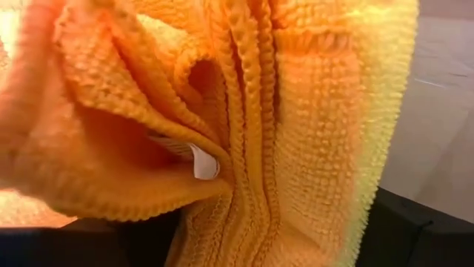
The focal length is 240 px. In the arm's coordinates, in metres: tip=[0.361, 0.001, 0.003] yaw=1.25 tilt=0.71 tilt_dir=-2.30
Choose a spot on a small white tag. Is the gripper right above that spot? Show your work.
Small white tag: pixel (201, 163)
Going straight down, the gripper lands at: (260, 175)
Error right in the image ≈ 0.006 m (as if seen from straight overhead; perspective puts the point's pixel left of the landing spot)
Error up in the image ≈ 0.014 m
Image right, in the arm's axes = (cos(yaw), sin(yaw)) = (cos(1.25), sin(1.25)) = (0.315, 0.949)
Image up, in the arm's axes = (-sin(yaw), cos(yaw)) = (-0.949, 0.315)
Move = error right * image right + error up * image up = 0.006 * (0.315, 0.949) + 0.014 * (-0.949, 0.315) = (-0.011, 0.010) m
Target = tip + move = (0.361, 0.001) + (-0.011, 0.010) = (0.350, 0.011) m
Distance to move = sqrt((-0.011)^2 + 0.010^2) = 0.015 m
Lined up (within 0.02 m)? 0.015 < 0.02, so yes
